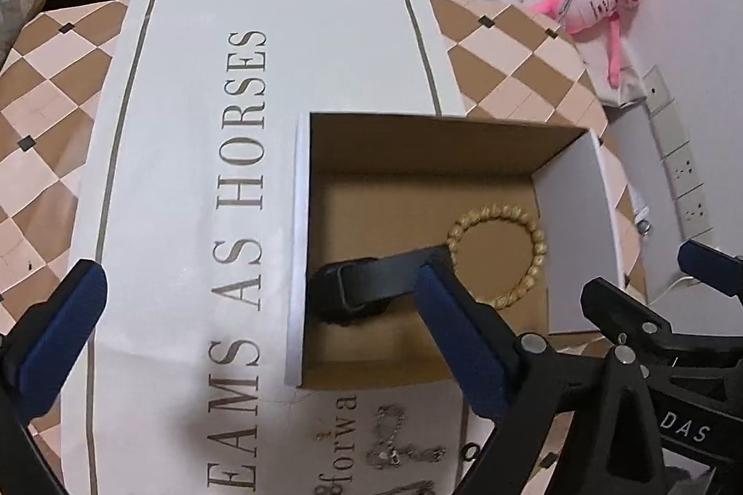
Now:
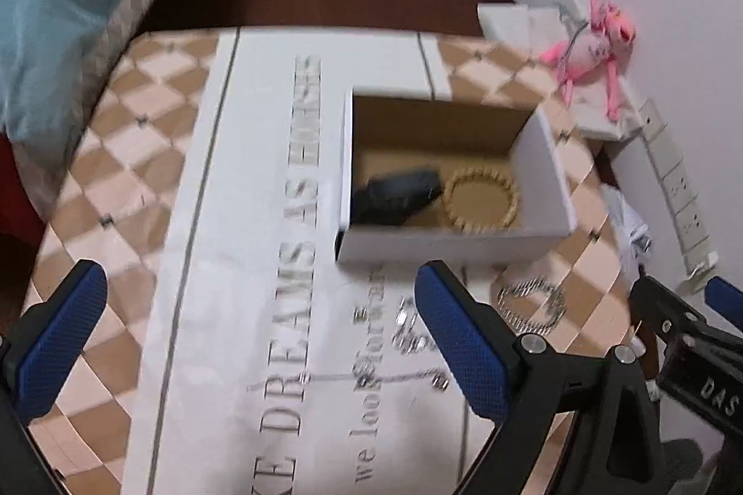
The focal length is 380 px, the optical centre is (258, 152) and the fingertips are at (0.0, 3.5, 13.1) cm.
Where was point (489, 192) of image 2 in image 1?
[507, 236]
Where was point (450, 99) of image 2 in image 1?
[458, 104]
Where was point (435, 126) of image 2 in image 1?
[434, 149]
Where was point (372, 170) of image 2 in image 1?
[339, 220]
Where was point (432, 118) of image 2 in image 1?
[430, 138]
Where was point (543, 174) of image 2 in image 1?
[588, 215]
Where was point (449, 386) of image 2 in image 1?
out of view
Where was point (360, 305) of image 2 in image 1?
[324, 420]
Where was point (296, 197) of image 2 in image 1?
[229, 264]
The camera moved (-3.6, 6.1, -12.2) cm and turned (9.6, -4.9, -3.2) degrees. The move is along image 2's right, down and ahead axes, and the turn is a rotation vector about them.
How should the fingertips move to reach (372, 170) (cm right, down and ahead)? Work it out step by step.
Same point in image 1: (339, 220)
Lens distortion: small
Without the rotation = (339, 220) rotated by (-9.6, 4.9, 3.2) degrees = (372, 297)
Parallax in y = 297 − 170 = 127 px
Pixels from centre = 297 − 152 = 145 px
Depth = (focal length × move down − pixels from centre × move ahead) ÷ parallax = (380 × 6.1 − 145 × (-12.2)) ÷ 127 = (2318 − (-1769)) ÷ 127 = 4087 ÷ 127 = 32.2 cm
Right of the camera ≈ 10.0 cm
Down from the camera ≈ 1.5 cm
Offset = (right, down, depth) − fingertips = (10.0, 1.5, 32.2) − (0.0, 3.5, 13.1) = (10.0, -2.0, 19.1) cm
Between the fingers? no
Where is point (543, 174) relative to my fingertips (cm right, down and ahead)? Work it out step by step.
Same point in image 1: (588, 215)
Lens distortion: too large to triangulate
Depth ≈ 24.8 cm
Right of the camera ≈ 23.6 cm
Down from the camera ≈ 1.8 cm
Offset = (right, down, depth) − fingertips = (23.6, 1.8, 24.8) − (0.0, 3.5, 13.1) = (23.6, -1.7, 11.7) cm
Between the fingers? no
